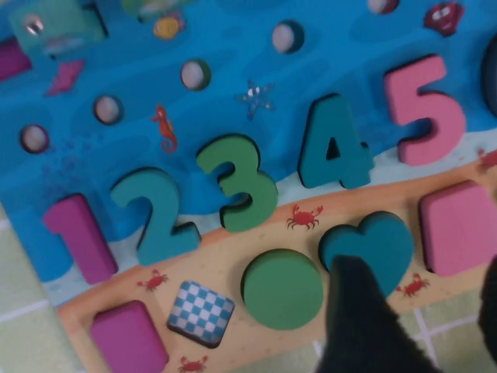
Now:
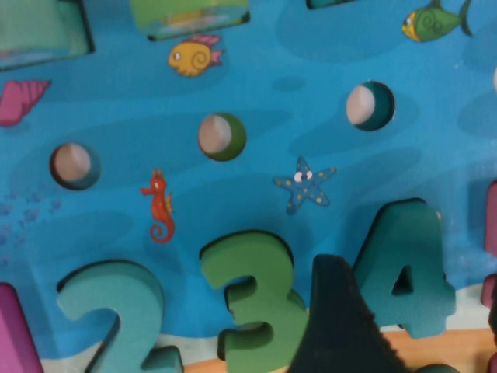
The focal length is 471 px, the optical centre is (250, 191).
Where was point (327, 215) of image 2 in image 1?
[275, 116]
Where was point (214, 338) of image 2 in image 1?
[217, 213]
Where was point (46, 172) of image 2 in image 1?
[92, 117]
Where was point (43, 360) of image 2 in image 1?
[108, 242]
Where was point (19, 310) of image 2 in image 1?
[90, 210]
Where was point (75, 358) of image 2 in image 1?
[129, 239]
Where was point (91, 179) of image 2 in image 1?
[119, 117]
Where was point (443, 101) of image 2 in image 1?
[336, 23]
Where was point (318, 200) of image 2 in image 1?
[267, 106]
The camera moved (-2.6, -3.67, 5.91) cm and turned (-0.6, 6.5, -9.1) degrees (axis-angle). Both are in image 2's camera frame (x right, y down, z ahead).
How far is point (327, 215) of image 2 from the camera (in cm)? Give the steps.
In image 1: (275, 116)
Lens distortion: small
With the camera's turn undone = (275, 116) rotated by (0.6, -6.5, 9.1) degrees = (234, 112)
Parallax in y = 112 - 215 = -103 px
Pixels from centre = 112 - 191 = -79 px
Depth = (focal length × move down - pixels from centre × move ahead) / parallax = (471 × (-3.67) - (-79) × 5.91) / (-103) = (-1728.57 - (-466.89)) / (-103) = -1261.68 / (-103) = 12.2 cm
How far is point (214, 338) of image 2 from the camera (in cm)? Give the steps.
In image 1: (217, 213)
Lens distortion: small
With the camera's turn undone = (217, 213) rotated by (0.6, -6.5, 9.1) degrees = (160, 199)
Parallax in y = 199 - 338 = -139 px
Pixels from centre = 199 - 191 = 8 px
Depth = (focal length × move down - pixels from centre × move ahead) / parallax = (471 × (-3.67) - 8 × 5.91) / (-139) = (-1728.57 - 47.28) / (-139) = -1775.85 / (-139) = 12.8 cm
